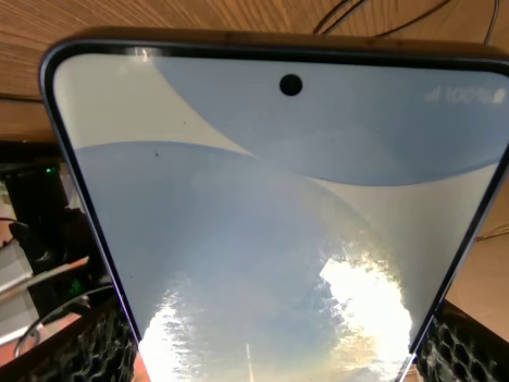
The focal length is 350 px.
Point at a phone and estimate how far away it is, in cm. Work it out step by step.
Location: (288, 159)
Edge pixels: (84, 202), (484, 215)
Size in the image = √((484 - 84)² + (215 - 202)²) = 400 px
True size ≈ 7.4 cm
Distance = focal length × true size / size in the image = 350 × 7.4 / 400 = 6.5 cm
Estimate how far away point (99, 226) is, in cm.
6.7
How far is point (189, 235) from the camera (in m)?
0.068
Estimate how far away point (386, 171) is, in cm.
6.0
